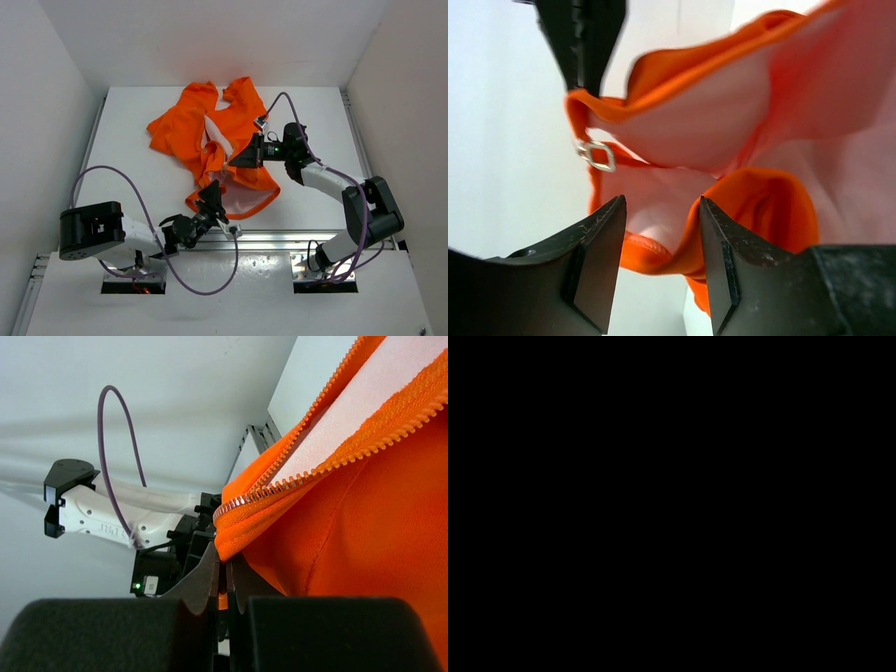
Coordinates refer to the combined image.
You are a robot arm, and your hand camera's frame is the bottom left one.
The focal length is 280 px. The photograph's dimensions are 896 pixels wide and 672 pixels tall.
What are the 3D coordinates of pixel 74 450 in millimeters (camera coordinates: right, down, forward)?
(-459, -172, 811)

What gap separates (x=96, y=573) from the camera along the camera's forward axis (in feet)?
4.00

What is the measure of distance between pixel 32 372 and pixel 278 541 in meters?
0.79

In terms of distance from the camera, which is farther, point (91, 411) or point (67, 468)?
point (91, 411)

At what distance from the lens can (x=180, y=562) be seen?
1.172 feet

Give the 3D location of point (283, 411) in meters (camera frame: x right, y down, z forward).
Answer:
(0.122, -0.214, 0.611)

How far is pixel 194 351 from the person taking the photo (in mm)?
672

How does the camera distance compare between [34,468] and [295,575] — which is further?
[34,468]

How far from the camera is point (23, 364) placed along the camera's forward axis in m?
0.65

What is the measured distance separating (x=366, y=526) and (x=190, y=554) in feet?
0.54

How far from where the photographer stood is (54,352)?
0.64 m

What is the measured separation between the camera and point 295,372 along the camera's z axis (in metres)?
0.58

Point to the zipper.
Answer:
[280, 483]

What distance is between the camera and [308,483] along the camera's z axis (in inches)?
3.98

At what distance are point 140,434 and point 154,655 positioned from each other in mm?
848

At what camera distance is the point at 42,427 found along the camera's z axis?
75.2 centimetres

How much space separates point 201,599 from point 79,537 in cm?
113.8
